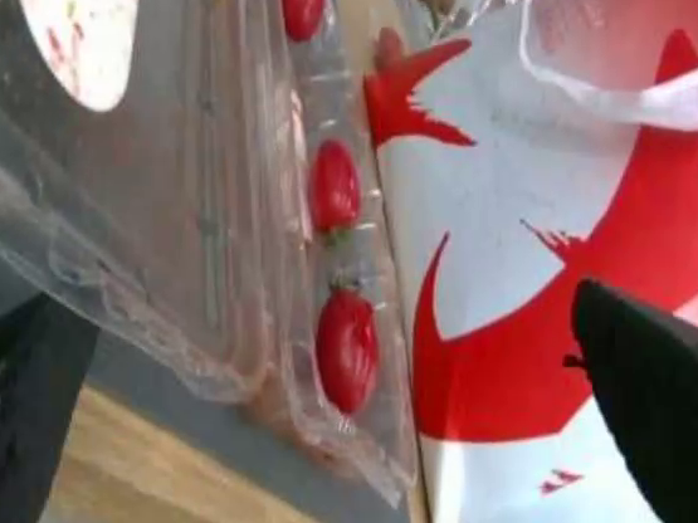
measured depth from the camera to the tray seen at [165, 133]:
19.0 centimeters.
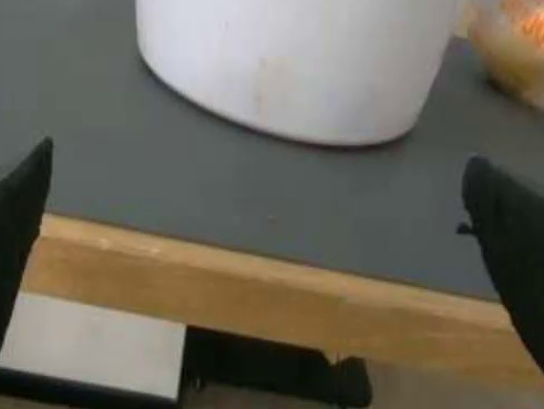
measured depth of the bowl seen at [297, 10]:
26.8 centimeters.
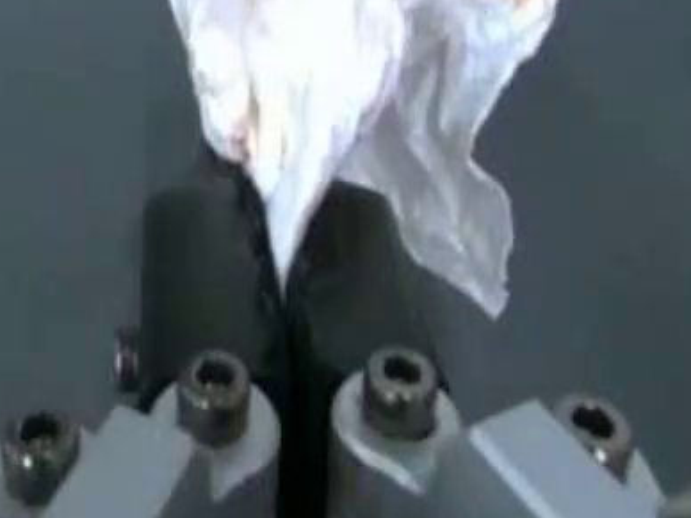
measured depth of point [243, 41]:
12.6 centimeters.
